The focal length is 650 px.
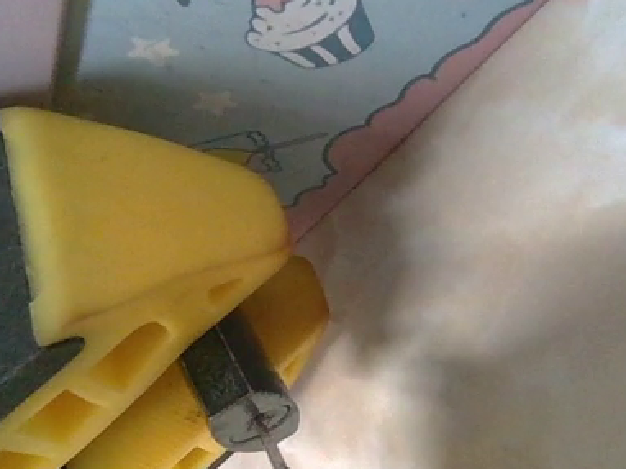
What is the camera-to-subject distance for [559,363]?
3.16 inches

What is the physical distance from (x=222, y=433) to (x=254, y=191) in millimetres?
38

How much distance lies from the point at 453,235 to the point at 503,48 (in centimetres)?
2.9

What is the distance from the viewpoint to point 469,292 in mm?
98

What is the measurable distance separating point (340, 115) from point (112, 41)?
0.038m

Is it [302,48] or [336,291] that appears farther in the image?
[336,291]

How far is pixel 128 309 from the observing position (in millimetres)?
73

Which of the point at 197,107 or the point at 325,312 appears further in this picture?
the point at 325,312

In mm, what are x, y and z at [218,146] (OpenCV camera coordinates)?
(-16, -14, 108)

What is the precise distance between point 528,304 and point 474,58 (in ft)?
0.123

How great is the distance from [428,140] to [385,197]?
15 mm

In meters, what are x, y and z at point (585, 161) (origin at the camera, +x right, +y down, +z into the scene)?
(0.034, -0.009, 0.080)

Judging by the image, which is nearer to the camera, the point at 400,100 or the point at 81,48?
the point at 81,48

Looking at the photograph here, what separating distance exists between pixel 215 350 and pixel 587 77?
65 millimetres

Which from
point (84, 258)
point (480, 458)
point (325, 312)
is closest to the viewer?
point (84, 258)

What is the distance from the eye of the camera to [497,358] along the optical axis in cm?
9.1

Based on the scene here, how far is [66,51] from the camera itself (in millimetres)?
84

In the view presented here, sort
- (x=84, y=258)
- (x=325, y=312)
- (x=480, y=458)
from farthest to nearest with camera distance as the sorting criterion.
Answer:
(x=325, y=312) → (x=480, y=458) → (x=84, y=258)

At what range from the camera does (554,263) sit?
0.083 meters

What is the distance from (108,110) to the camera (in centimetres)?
9.6

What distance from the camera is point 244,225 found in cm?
9.0

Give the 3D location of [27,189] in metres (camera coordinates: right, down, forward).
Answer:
(-0.032, -0.005, 0.073)

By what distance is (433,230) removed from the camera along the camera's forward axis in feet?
0.353
